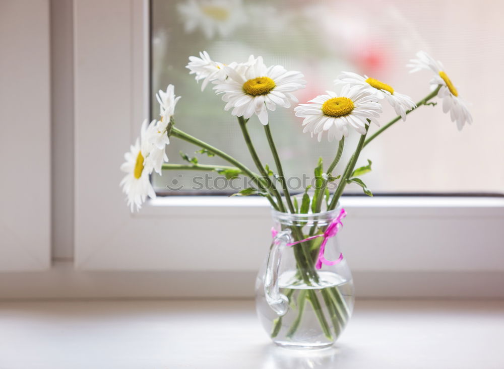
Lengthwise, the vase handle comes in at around 5.7 cm.
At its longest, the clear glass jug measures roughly 10.0 cm.
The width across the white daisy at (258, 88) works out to 6.2 cm.
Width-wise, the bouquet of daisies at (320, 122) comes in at 26.0 cm.
